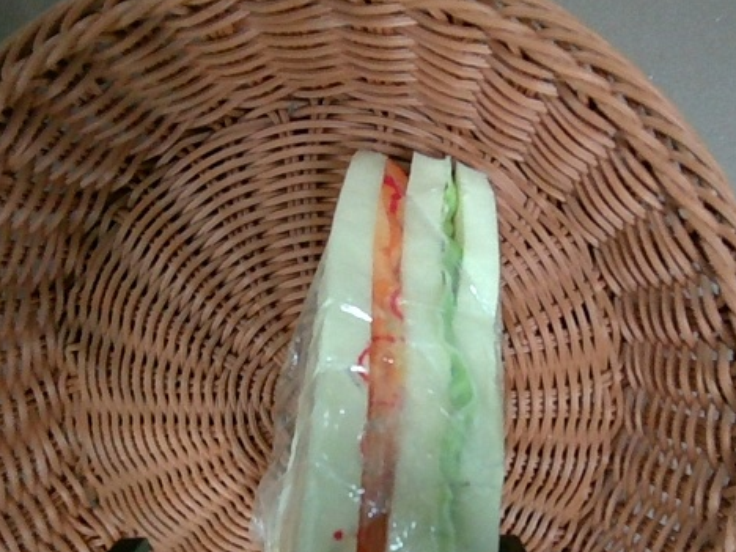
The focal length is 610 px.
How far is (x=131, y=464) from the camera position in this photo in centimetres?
24.6

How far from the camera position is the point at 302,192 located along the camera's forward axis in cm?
22.6

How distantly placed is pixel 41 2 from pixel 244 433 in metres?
0.178

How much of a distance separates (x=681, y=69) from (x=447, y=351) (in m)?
0.141

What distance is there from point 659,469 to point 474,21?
0.159 metres

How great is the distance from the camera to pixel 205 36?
195mm

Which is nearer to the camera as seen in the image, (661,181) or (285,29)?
(661,181)

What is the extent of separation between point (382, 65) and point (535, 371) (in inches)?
4.69

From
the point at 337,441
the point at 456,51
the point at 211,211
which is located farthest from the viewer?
the point at 211,211

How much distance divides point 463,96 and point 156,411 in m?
0.164

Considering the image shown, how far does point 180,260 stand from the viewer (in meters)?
0.233

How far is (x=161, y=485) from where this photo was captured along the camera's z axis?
0.809 feet

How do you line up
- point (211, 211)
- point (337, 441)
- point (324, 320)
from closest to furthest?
point (337, 441), point (324, 320), point (211, 211)

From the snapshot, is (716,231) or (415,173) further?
(415,173)

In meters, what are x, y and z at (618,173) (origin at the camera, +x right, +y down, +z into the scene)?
(0.076, -0.031, 0.183)

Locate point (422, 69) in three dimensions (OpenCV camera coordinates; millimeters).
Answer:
(18, -65, 197)

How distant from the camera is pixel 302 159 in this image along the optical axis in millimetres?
227

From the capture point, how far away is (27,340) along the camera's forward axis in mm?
235

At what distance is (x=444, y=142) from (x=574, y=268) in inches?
2.54

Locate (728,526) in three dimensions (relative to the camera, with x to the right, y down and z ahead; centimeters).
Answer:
(11.2, 7.7, 17.7)

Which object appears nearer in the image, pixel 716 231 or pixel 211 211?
pixel 716 231

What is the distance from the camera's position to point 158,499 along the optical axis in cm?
24.6

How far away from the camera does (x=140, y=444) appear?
0.799 ft
